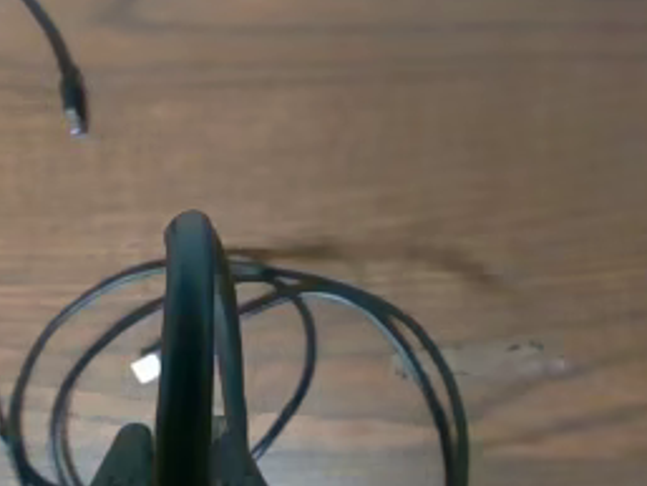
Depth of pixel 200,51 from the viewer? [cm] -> 45.1
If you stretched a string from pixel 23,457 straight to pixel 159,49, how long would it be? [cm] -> 23.9
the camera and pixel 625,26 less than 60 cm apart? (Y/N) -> Y.
